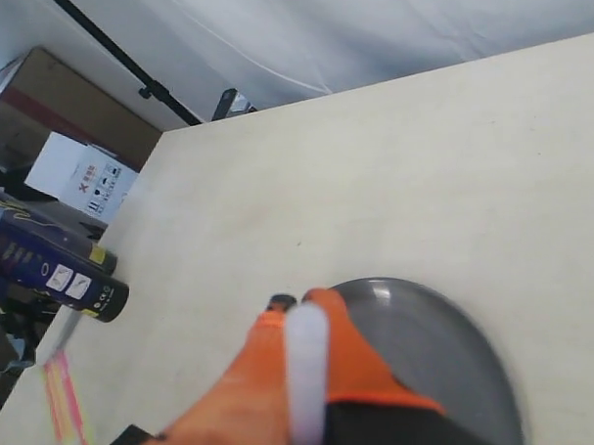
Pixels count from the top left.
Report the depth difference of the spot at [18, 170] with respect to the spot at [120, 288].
Estimated 108.4 cm.
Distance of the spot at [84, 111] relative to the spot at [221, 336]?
The distance is about 142.8 cm.
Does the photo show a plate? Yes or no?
yes
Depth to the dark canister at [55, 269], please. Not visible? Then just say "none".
Maybe 65.1 cm.
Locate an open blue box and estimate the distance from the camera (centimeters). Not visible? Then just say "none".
none
